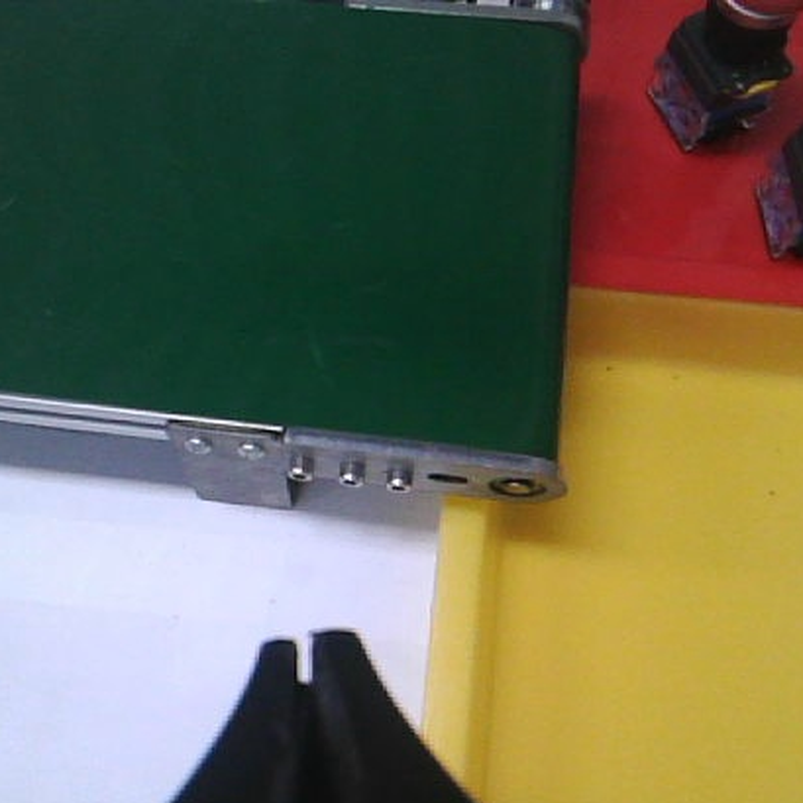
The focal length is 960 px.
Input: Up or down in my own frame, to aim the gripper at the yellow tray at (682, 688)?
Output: down
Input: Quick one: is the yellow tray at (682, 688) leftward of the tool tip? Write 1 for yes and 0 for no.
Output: 0
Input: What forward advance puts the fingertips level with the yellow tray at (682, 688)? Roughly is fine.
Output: 16cm
